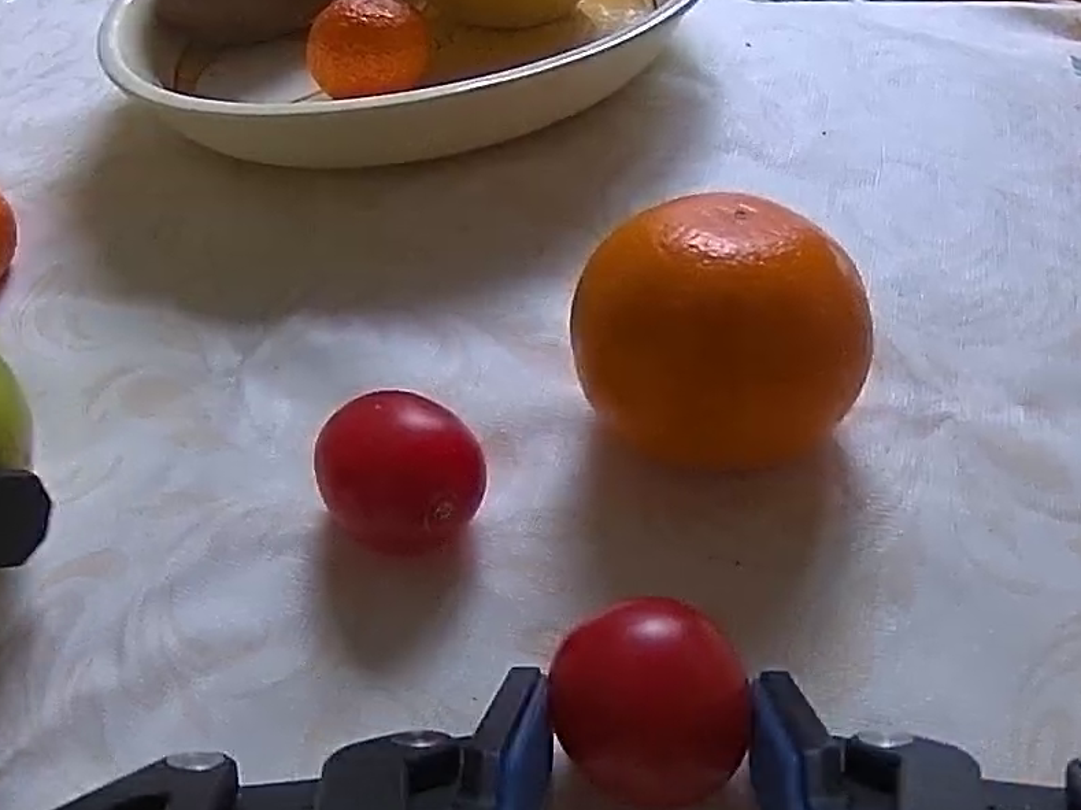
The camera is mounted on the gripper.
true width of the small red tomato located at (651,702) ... 2.7 cm
